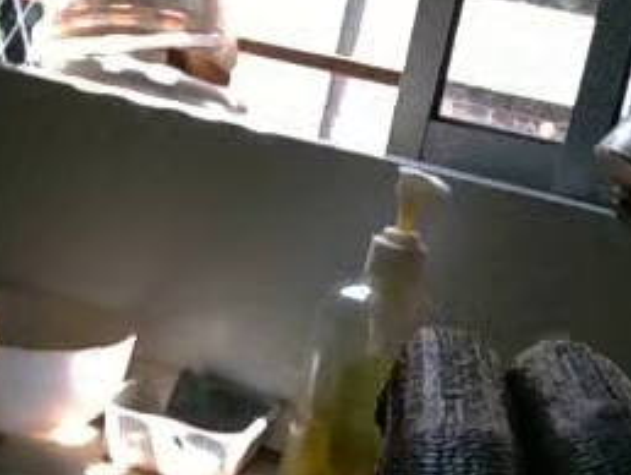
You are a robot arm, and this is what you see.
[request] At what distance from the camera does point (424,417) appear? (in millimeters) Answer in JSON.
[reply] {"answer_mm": 77}
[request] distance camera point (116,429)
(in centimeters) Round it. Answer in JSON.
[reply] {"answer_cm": 53}
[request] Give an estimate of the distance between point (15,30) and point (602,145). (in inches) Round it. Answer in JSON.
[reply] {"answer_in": 27}
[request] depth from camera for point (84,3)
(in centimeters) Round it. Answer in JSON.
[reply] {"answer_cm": 86}
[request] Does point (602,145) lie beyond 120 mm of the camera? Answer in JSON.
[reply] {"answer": true}
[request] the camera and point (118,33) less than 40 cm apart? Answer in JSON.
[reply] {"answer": false}
